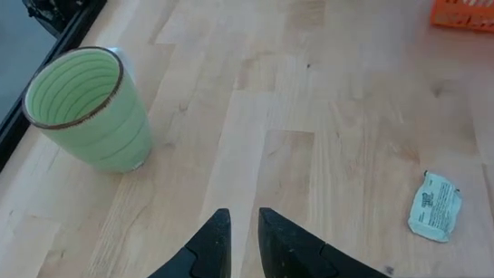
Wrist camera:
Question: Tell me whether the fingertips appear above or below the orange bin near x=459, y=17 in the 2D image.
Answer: Below.

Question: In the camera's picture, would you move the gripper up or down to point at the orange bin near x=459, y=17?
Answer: Up.

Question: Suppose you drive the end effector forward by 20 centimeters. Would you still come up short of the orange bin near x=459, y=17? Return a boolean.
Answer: True

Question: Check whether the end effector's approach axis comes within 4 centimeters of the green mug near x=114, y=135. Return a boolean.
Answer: False

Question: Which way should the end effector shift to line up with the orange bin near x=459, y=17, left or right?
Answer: Right.

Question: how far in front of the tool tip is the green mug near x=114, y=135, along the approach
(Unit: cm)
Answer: Approximately 14 centimeters.

